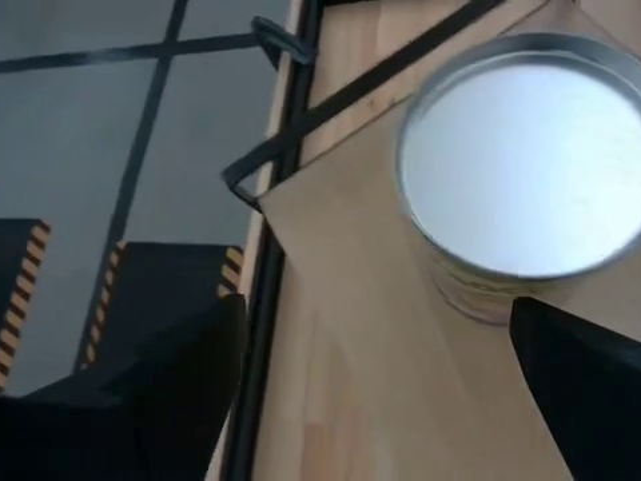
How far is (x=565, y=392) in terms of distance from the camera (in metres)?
0.083

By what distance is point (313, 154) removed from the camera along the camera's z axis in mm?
409

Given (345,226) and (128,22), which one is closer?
(345,226)

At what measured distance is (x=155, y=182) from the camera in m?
1.563

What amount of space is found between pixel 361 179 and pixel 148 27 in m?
1.947

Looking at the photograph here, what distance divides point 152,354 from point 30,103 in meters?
2.279

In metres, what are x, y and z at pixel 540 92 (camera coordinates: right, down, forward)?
(0.056, -0.038, 0.107)

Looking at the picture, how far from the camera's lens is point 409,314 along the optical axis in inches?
7.63

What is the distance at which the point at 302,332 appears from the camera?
1.181 feet

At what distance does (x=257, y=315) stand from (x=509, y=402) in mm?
233

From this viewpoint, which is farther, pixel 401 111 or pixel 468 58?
pixel 401 111

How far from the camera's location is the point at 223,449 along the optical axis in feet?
1.108

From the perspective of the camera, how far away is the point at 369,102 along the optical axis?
1.311 feet

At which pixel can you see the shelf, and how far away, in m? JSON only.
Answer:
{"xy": [386, 388], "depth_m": 0.188}

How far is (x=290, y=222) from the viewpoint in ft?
0.749

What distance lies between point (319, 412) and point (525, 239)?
0.279 m

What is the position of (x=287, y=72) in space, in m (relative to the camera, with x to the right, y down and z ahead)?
(-0.032, -0.166, 0.433)

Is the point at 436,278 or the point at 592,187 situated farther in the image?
the point at 436,278
